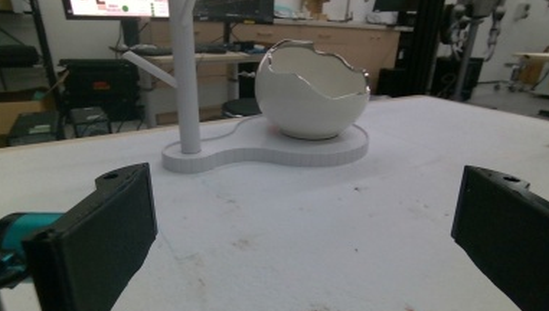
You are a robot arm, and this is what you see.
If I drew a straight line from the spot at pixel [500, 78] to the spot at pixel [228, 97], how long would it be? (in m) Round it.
about 4.34m
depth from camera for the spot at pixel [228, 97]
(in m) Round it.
about 2.18m
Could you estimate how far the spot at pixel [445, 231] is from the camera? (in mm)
about 233mm
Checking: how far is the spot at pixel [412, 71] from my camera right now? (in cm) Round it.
about 142cm
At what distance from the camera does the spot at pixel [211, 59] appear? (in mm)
about 1481mm
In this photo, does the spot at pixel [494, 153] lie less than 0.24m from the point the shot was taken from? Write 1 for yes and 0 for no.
0
